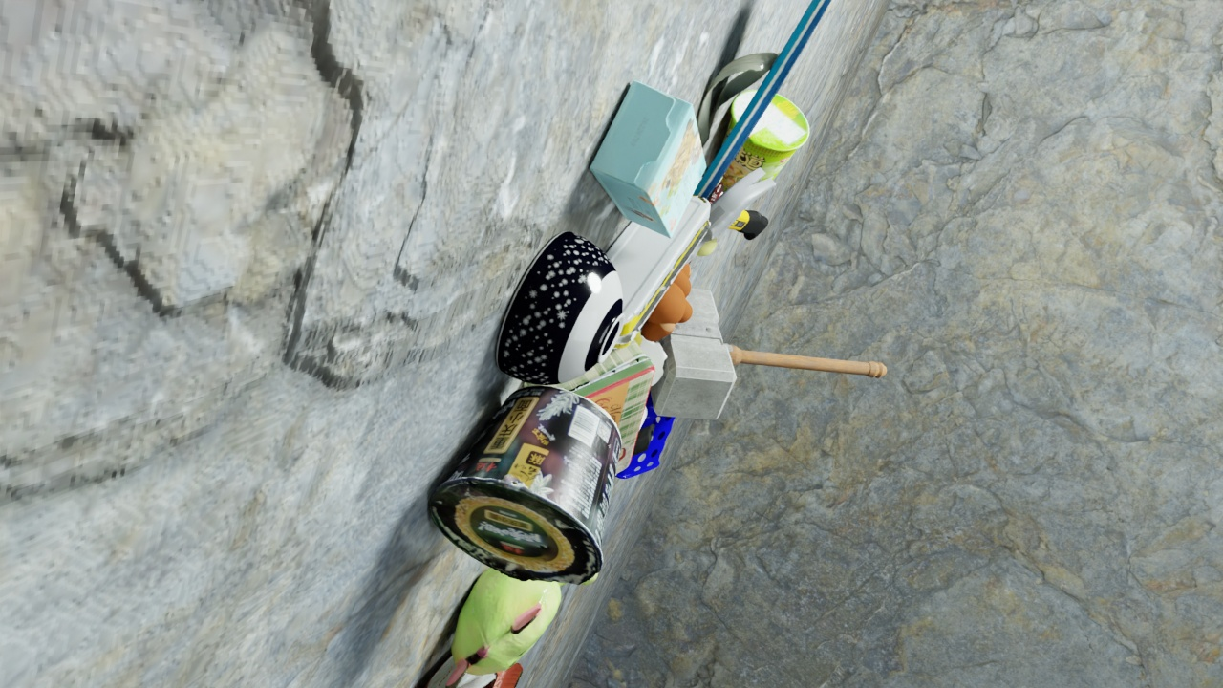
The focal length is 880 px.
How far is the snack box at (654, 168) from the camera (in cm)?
71.4
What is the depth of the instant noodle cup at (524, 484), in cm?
68.7
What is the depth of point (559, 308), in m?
0.636
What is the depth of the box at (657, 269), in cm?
81.9
